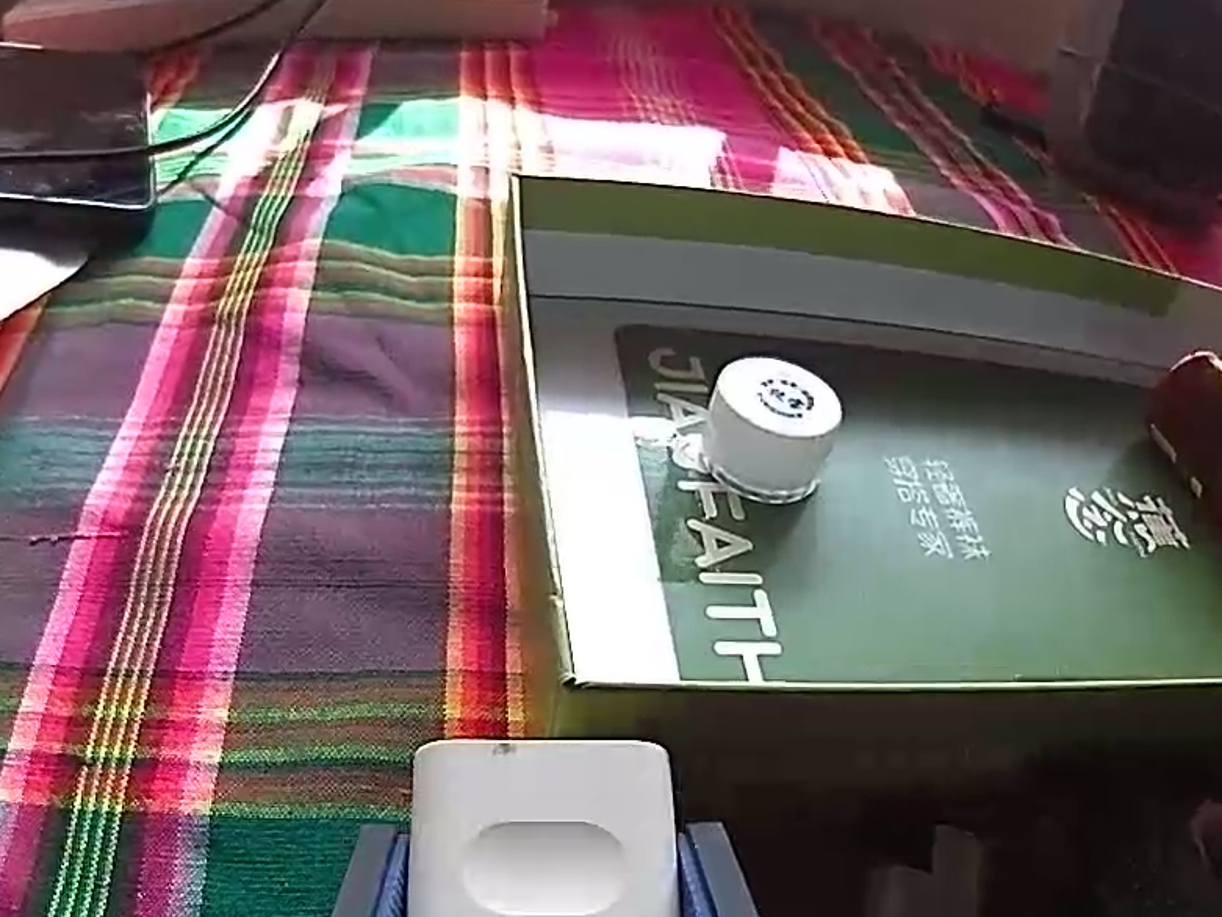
The phone stays where it is. Does the green box tray at pixel (986, 689) need to be moved left or right to reach it? Answer: left
Toward the white cap at pixel (772, 427), how far does the phone at pixel (36, 133) need to go in each camera direction: left/right, up/down, forward/back? (in millimetres) Use signs: + is right and up and forward. Answer: [206, -115, -67]
To get to the power strip, must the white cap at pixel (772, 427) move right or left in the picture? Answer: left
In image coordinates, is the white plug adapter located right or left of the phone? Answer: right
What depth direction, closer to the camera or farther from it, takes the phone to the power strip? Answer: farther
The green box tray at pixel (986, 689) is where the phone needs to go. Does it have to move closer to the camera or farther from the camera? Answer: closer
